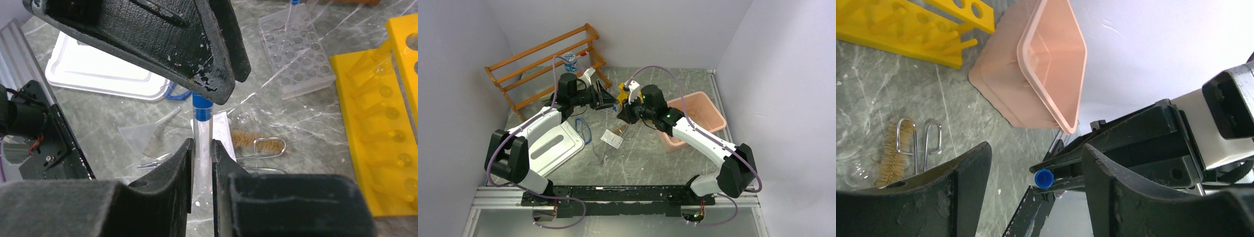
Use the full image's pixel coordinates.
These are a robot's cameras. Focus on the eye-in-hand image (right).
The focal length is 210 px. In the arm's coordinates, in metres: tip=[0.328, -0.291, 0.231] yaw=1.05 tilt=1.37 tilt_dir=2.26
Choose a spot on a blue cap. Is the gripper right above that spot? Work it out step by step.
Blue cap: at (1043, 177)
Spot straight below the gripper: (881, 157)
Gap right in the image: about 0.021 m
Gap up in the image: about -0.022 m
Image right, in the arm's axes = (cos(yaw), sin(yaw)) = (cos(1.05), sin(1.05)) = (0.498, 0.867)
Image up, in the arm's axes = (-sin(yaw), cos(yaw)) = (-0.867, 0.498)
Move = gap right * image right + gap up * image up = 0.021 * (0.498, 0.867) + (-0.022) * (-0.867, 0.498) = (0.030, 0.007) m
New position = tip + move = (0.328, -0.291) + (0.030, 0.007) = (0.358, -0.284) m
Distance to move = sqrt(0.030^2 + 0.007^2) = 0.031 m
Lined up (within 0.02 m)? 0.031 >= 0.02, so no
